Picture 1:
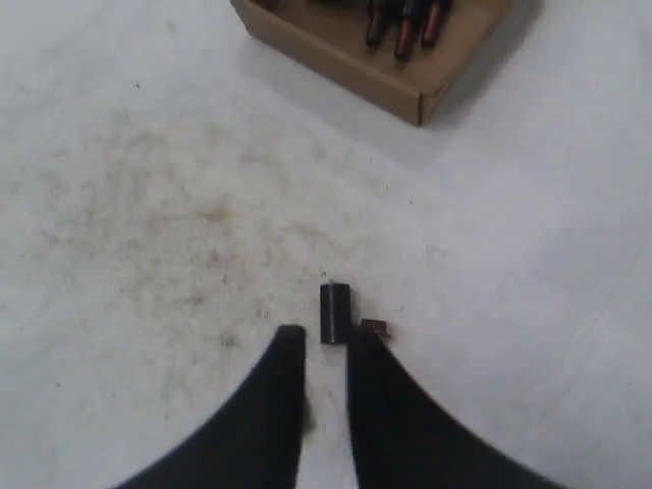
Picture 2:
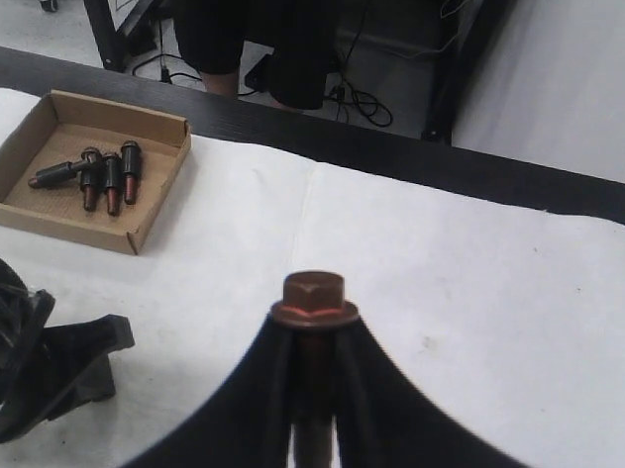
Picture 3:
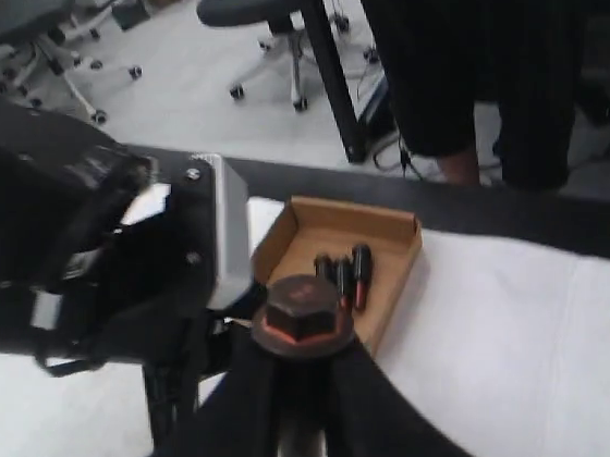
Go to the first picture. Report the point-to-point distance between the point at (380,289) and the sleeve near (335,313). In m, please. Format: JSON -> {"value_m": 0.033}
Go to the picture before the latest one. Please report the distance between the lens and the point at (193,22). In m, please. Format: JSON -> {"value_m": 0.962}
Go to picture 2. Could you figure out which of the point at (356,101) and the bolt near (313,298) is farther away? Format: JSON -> {"value": "point at (356,101)"}
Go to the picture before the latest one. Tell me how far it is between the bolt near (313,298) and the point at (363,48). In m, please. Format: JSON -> {"value_m": 1.831}
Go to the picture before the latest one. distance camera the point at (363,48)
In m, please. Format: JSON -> {"value_m": 1.791}
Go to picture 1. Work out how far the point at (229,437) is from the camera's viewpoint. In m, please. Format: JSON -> {"value_m": 0.072}
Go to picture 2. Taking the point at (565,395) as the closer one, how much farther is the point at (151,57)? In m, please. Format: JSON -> {"value_m": 1.217}
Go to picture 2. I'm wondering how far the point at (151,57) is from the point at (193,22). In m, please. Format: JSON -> {"value_m": 0.788}
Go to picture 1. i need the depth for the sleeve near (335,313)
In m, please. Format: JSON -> {"value_m": 0.284}
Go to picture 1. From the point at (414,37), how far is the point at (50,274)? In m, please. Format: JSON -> {"value_m": 0.290}
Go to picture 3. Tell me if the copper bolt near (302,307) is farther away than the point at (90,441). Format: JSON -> {"value": false}
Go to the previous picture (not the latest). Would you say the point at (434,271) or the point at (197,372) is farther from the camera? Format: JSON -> {"value": "point at (434,271)"}
